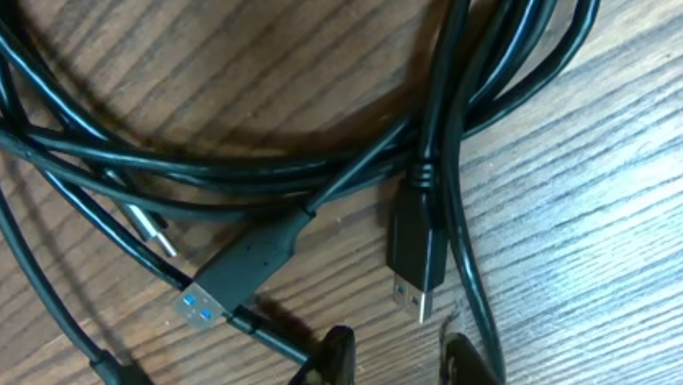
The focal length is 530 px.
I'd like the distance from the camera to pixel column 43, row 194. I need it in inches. 6.5 in.
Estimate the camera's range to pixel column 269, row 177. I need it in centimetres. 14.4 cm.
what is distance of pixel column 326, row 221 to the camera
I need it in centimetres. 15.5 cm.
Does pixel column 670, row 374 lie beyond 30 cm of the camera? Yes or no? No.
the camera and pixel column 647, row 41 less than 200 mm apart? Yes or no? Yes.
